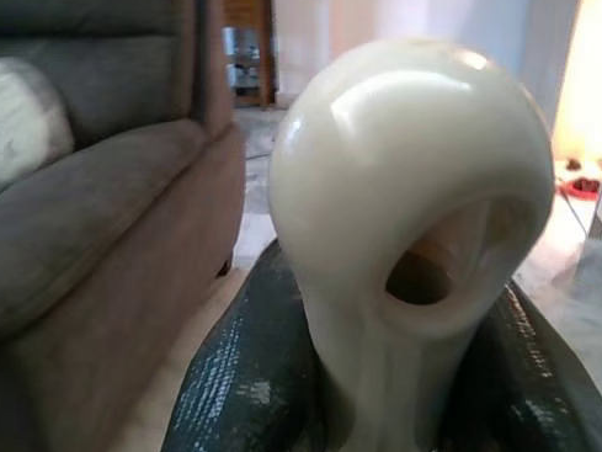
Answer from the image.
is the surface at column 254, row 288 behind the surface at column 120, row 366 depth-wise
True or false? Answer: false
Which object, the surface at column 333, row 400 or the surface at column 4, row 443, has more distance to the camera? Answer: the surface at column 4, row 443
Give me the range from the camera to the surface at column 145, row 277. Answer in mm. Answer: 894 mm
